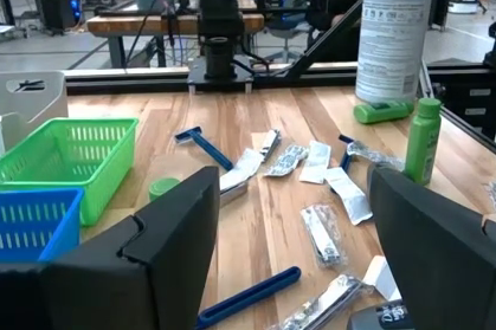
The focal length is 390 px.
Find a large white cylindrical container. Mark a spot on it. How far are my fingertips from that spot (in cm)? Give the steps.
Where the fingertips would meet: pixel (300, 193), depth ~ 11.0 cm
Large white cylindrical container: pixel (393, 37), depth ~ 63.6 cm
Ahead = object depth - fingertip depth = 63.6 - 11.0 = 52.6 cm
Right of the fingertips ~ 20.4 cm
Down from the fingertips ~ -16.6 cm
Total distance = sqrt(ahead**2 + right**2 + down**2) = sqrt(52.6**2 + 20.4**2 + (-16.6)**2) = 58.8 cm
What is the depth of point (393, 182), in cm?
9.5
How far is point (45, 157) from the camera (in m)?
0.454
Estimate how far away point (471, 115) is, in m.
0.796
